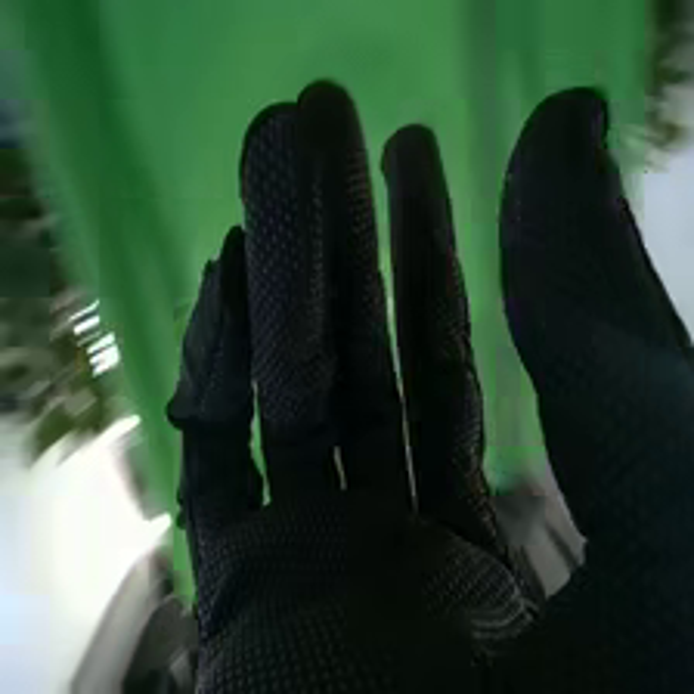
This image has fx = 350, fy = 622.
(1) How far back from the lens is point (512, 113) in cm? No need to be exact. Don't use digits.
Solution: One hundred nine centimetres
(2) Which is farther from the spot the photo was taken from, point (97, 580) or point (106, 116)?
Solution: Point (97, 580)
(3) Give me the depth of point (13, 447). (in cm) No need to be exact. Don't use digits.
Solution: Two hundred thirty-one centimetres
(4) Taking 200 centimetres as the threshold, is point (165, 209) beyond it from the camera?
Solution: No
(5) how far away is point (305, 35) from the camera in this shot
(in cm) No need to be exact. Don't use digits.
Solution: One hundred five centimetres
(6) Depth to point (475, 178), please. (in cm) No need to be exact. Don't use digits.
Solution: One hundred twelve centimetres
